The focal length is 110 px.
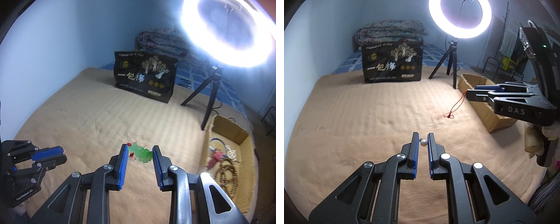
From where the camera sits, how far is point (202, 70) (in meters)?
0.738

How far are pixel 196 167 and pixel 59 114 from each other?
46.1 centimetres

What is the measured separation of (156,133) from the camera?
27.9cm

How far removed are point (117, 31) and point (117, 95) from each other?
0.636 metres

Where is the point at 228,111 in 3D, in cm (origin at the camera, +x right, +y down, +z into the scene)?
(41.4, -3.7, 36.0)

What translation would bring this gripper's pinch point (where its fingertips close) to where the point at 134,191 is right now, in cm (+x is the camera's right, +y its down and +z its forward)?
(-0.9, 10.8, 4.9)

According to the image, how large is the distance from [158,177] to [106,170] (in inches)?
1.65

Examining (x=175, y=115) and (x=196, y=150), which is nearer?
(x=196, y=150)

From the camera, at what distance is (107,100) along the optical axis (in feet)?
1.211

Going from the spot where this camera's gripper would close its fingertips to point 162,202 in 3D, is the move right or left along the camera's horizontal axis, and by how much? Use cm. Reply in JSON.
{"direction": "right", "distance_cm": 4.7}

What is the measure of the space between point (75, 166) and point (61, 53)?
0.528m

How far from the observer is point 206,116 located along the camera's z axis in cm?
28.3

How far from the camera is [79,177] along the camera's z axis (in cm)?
6.2

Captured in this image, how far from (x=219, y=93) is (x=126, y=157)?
660 millimetres

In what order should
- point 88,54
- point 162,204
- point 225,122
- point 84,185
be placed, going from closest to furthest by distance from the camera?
point 84,185 < point 162,204 < point 225,122 < point 88,54

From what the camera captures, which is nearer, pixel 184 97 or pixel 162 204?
pixel 162 204

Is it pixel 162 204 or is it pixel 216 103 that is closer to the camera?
pixel 162 204

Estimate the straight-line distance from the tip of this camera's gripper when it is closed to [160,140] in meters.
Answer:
0.148

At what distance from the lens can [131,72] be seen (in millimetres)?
371

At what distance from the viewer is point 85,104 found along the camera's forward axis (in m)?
0.349

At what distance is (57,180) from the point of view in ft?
0.554

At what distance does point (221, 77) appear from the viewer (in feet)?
0.725

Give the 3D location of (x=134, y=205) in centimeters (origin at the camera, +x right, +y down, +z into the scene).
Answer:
(-0.9, 16.8, 15.7)

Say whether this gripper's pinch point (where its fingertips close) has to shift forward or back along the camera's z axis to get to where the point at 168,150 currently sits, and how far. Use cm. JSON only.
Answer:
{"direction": "forward", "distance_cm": 11.6}

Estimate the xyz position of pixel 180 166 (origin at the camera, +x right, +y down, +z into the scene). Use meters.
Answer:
(0.095, 0.108, 0.215)

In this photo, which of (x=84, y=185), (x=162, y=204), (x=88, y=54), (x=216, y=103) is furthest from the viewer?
(x=88, y=54)

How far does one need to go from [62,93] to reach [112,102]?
0.958ft
